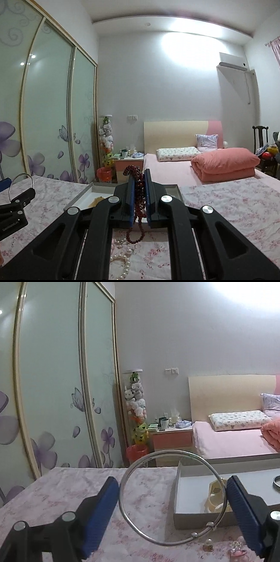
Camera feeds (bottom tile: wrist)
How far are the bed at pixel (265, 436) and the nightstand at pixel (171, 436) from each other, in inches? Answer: about 38.9 inches
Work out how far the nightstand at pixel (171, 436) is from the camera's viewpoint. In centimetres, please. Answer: about 200.5 centimetres
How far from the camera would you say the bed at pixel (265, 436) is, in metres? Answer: about 1.333 metres
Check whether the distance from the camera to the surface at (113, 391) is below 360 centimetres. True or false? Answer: true
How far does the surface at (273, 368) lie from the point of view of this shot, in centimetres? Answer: about 188.9 centimetres
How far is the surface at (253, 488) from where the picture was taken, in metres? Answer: about 0.312 metres
